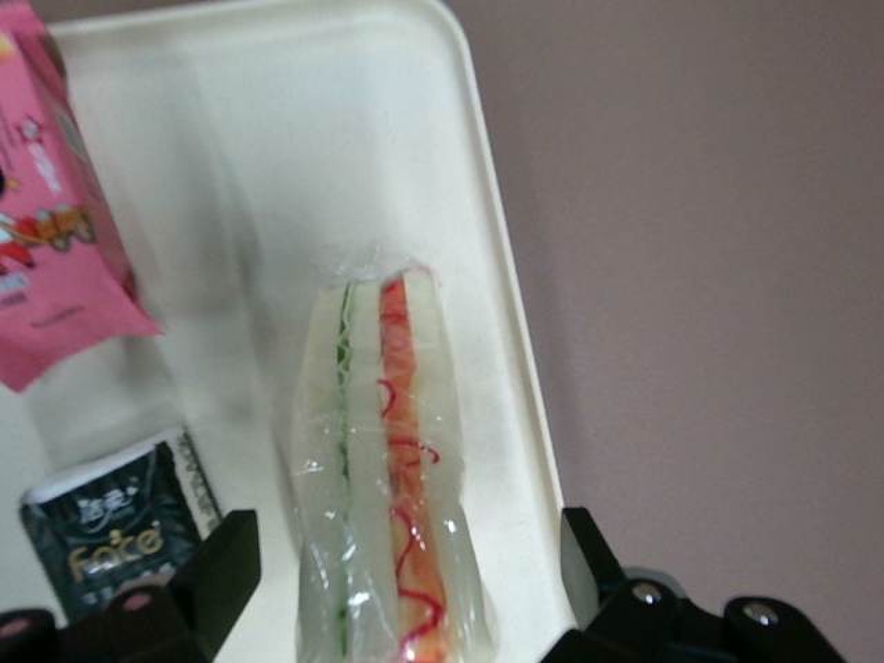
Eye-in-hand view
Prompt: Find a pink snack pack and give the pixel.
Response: (55, 221)

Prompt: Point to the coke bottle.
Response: Coke bottle not visible

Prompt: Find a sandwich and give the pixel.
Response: (387, 470)

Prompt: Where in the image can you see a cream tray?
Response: (276, 137)

